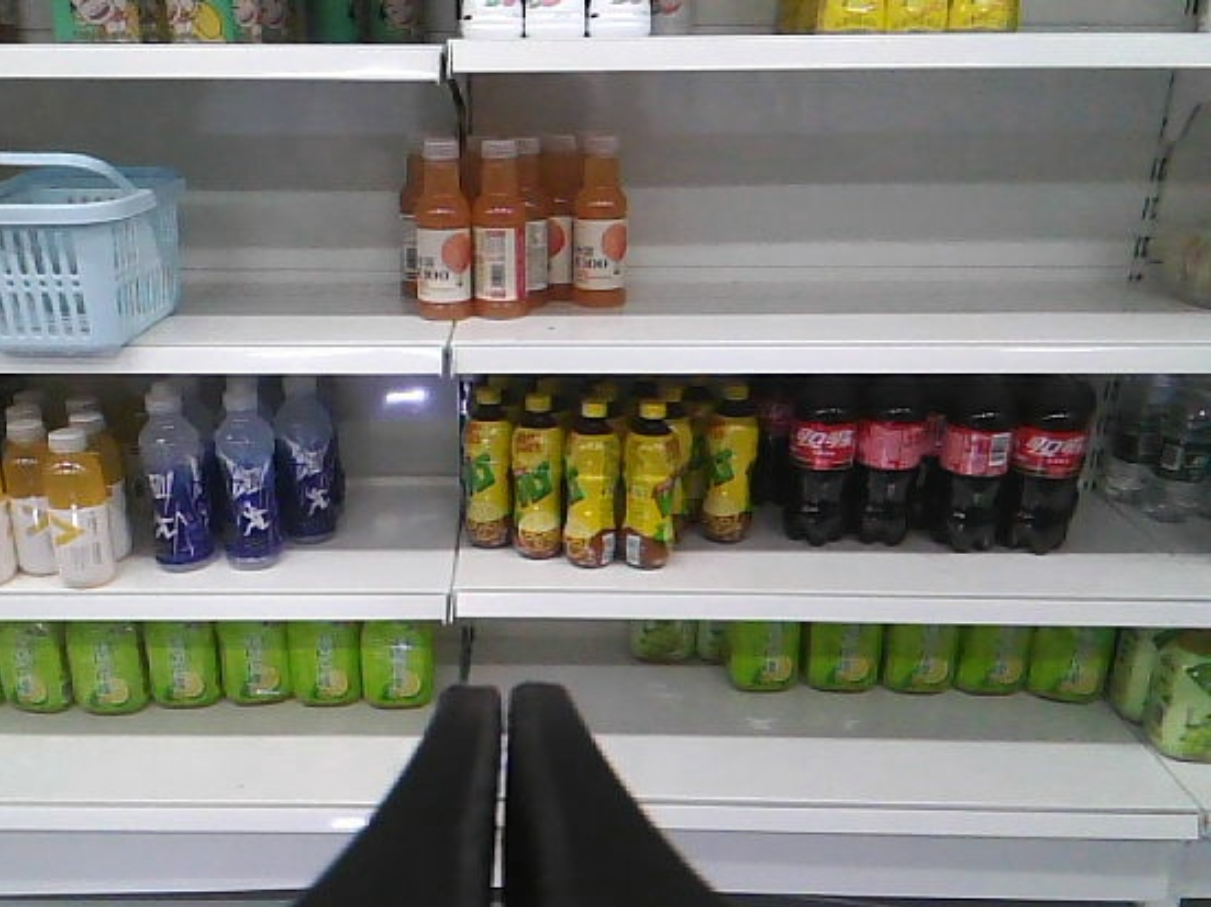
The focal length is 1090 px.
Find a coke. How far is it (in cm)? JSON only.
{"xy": [1058, 405], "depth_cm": 123.9}
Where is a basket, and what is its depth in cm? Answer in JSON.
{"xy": [64, 251], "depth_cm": 106.3}
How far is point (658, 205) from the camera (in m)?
1.41
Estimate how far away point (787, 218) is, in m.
1.41
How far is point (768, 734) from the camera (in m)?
1.38
